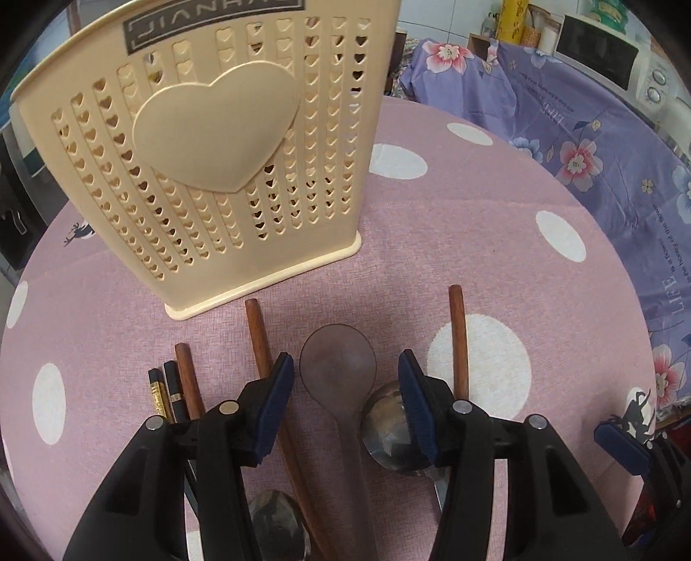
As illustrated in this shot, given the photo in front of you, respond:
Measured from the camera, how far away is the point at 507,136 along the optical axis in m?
0.591

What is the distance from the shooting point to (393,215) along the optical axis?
0.189 m

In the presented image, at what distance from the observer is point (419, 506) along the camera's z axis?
9.1 cm

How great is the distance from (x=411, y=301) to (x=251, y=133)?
0.394 ft

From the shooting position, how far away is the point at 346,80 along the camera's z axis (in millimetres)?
72

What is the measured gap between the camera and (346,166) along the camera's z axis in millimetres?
110

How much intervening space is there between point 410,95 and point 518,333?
0.615m

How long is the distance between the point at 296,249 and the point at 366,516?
14.3cm

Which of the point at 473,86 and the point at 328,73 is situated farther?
the point at 473,86

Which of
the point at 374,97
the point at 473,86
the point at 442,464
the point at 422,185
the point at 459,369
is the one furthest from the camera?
the point at 473,86

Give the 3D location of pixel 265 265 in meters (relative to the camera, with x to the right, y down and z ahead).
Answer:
(-0.044, -0.013, 0.141)

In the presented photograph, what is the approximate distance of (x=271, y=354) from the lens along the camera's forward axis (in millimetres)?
131

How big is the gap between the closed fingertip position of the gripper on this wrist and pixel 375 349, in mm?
17

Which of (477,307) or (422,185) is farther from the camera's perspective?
(422,185)

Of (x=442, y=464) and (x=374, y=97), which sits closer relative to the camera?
(x=442, y=464)

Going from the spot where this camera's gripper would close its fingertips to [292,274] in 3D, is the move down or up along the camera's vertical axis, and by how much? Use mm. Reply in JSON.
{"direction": "up", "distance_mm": 44}

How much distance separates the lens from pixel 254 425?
0.232 feet

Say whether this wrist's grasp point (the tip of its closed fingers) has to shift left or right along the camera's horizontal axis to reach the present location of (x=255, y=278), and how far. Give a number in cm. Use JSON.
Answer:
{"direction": "left", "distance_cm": 5.1}

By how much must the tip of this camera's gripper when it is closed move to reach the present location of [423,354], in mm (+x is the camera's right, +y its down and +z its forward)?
(41, 0, 4)

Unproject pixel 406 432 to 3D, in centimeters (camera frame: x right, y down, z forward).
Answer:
(2.7, 6.3, 10.3)

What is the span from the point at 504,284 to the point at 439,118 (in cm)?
30.5

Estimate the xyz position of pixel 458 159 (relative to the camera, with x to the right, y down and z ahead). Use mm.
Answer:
(124, -144, 249)

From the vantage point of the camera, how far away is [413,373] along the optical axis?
95 millimetres

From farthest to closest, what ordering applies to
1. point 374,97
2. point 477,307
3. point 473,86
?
point 473,86 > point 477,307 > point 374,97

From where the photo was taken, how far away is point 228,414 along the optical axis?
0.231 ft

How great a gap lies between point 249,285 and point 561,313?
0.219 metres

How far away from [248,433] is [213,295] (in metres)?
0.094
